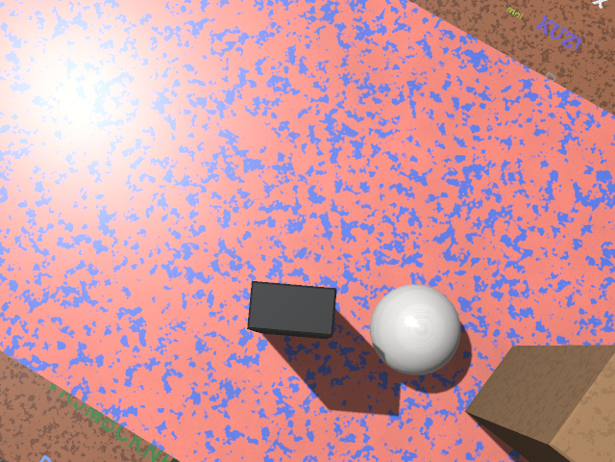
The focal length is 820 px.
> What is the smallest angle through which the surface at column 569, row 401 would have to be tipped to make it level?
90 deg
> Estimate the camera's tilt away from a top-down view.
8 deg
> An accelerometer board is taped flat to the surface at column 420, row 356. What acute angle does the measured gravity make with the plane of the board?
53 deg
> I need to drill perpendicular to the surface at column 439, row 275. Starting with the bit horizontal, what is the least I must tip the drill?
90 deg
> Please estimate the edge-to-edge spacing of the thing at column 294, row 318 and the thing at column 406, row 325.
0.7 inches
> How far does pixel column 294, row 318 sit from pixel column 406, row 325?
2.8 inches
